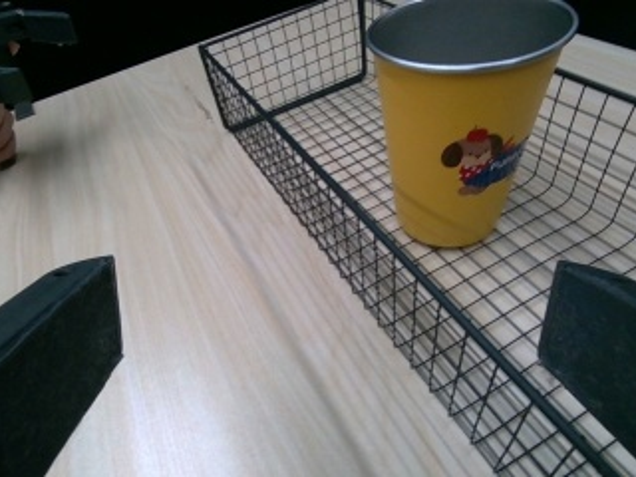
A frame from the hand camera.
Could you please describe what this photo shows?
A yellow cup with a metal rim and a cartoon dog printed on its side sits in a black wire basket. The basket rests on a pale wood-grain surface, with two dark gripper fingers at the left and right edges. Part of another dark object is visible at the upper left, against a black background.
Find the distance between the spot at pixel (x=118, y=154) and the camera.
382 mm
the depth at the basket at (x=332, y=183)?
185 mm
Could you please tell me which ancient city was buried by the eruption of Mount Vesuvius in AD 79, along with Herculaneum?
Pompeii was buried by that eruption.
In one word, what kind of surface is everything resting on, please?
Table
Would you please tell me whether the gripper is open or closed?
The gripper is open.
